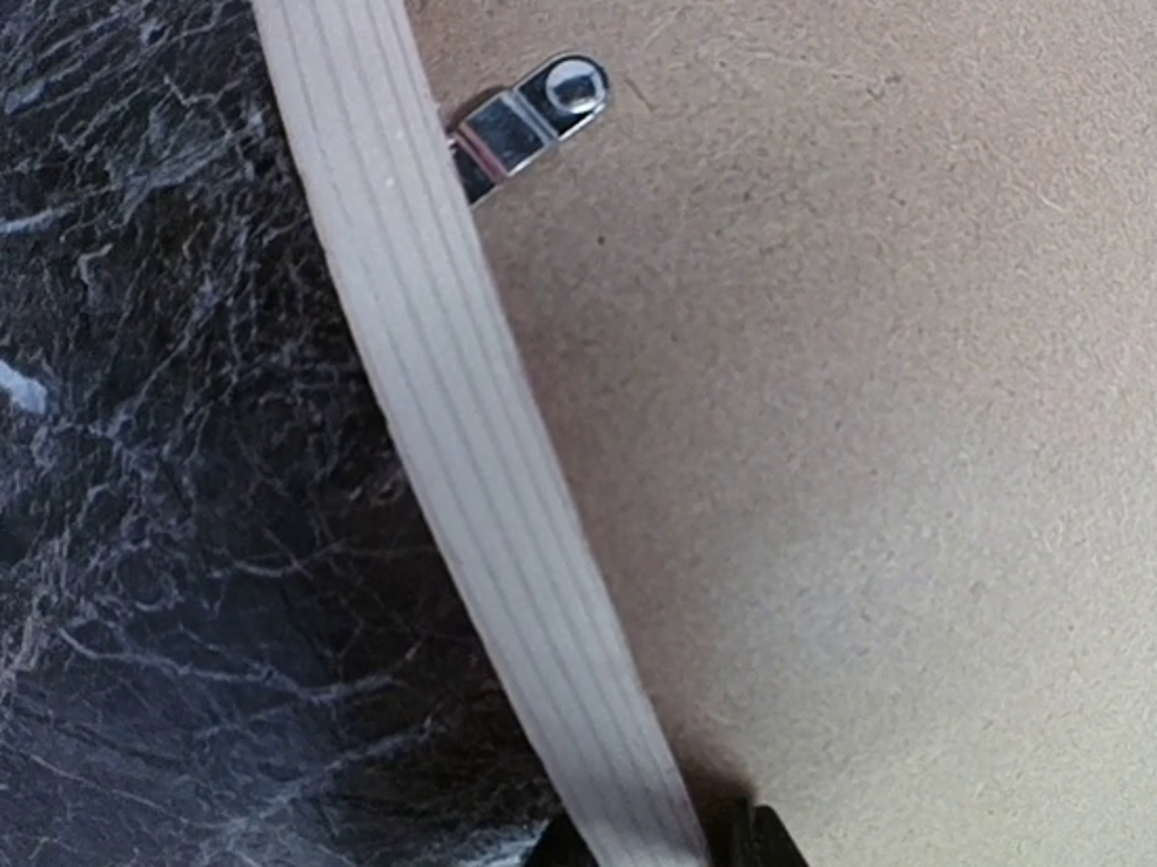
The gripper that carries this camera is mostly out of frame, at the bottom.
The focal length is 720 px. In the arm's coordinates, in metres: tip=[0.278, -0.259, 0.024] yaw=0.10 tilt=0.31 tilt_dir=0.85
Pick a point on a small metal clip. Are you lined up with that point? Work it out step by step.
Small metal clip: pixel (561, 97)
Where the gripper would land: (664, 839)
Error right in the image ≈ -0.009 m
Error up in the image ≈ 0.097 m
Image right, in the arm's axes = (cos(yaw), sin(yaw)) = (cos(0.10), sin(0.10)) = (0.995, 0.100)
Image up, in the arm's axes = (-sin(yaw), cos(yaw)) = (-0.100, 0.995)
Move = error right × image right + error up × image up = -0.009 × (0.995, 0.100) + 0.097 × (-0.100, 0.995) = (-0.019, 0.096) m
New position = tip + move = (0.278, -0.259) + (-0.019, 0.096) = (0.259, -0.163) m
Length of the move = √((-0.019)² + 0.096²) = 0.098 m
Lined up (within 0.02 m)? 0.098 ≥ 0.02, so no
